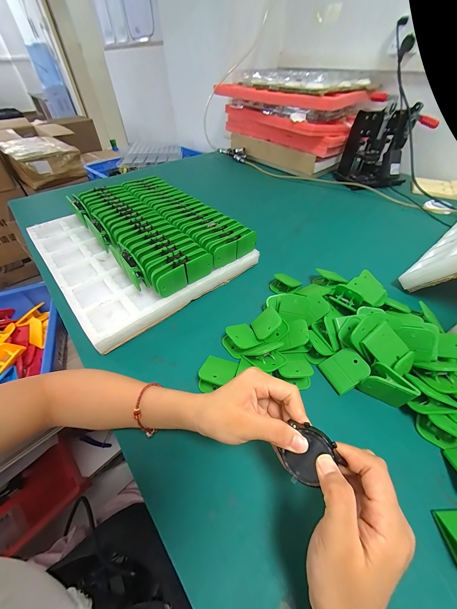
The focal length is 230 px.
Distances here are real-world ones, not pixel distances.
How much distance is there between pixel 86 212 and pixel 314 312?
1.756ft

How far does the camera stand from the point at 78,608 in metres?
0.22

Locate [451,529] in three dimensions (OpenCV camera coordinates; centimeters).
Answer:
(21.3, 21.5, 21.7)

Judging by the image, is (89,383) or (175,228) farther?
(175,228)

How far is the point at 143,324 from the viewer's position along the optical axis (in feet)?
1.22

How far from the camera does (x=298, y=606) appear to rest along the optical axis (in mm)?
195

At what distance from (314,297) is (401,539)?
0.990 feet

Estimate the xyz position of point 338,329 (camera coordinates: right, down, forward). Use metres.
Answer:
(0.166, 0.037, 0.341)

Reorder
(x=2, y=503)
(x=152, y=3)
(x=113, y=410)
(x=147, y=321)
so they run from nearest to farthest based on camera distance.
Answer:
(x=113, y=410)
(x=147, y=321)
(x=2, y=503)
(x=152, y=3)

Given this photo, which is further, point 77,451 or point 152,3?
point 152,3

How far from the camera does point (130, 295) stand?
0.41m

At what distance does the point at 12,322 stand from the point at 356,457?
61.6 cm

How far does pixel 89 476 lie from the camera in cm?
55.5

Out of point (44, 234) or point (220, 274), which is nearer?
point (220, 274)

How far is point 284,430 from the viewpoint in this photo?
0.19 m

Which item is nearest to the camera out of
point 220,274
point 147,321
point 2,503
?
point 147,321

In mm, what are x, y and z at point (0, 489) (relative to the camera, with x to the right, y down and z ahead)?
(-498, 405, 496)

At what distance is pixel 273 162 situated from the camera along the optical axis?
0.90m

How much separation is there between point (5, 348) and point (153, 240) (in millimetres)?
317

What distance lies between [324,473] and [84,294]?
1.435 feet

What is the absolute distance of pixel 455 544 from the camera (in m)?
0.21

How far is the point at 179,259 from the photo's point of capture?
0.39 metres

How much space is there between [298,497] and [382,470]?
0.361 feet
